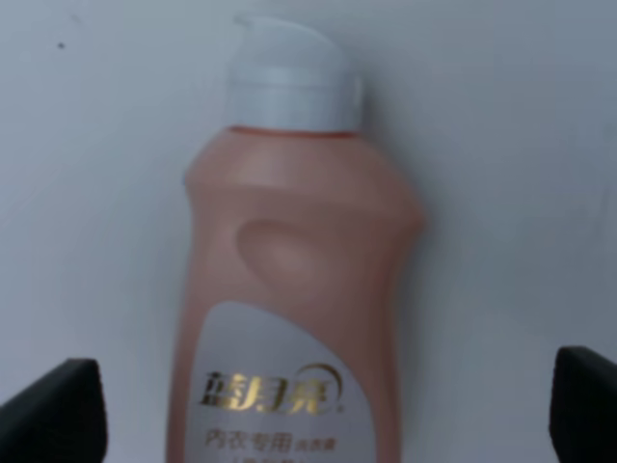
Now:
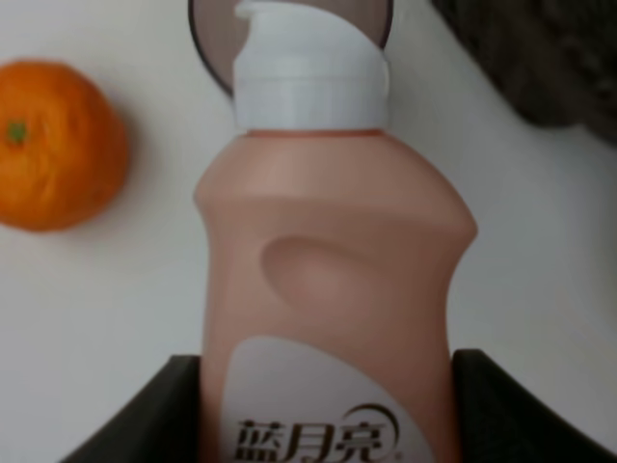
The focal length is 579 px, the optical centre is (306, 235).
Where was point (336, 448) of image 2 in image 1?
moved
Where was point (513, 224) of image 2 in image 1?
out of view
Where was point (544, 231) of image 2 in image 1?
out of view
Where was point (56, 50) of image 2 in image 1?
out of view
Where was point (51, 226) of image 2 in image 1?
out of view
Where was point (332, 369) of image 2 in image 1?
moved
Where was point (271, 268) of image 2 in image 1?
moved
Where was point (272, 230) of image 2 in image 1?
moved
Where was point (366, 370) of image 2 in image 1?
moved
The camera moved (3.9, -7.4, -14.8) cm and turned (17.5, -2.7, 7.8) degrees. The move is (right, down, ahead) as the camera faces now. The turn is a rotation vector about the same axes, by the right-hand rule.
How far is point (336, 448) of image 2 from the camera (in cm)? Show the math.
In image 1: it moved, so can't triangulate
Estimated depth ≈ 9.1 cm
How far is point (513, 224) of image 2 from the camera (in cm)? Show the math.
In image 1: out of view, so can't triangulate
Estimated depth ≈ 28.7 cm
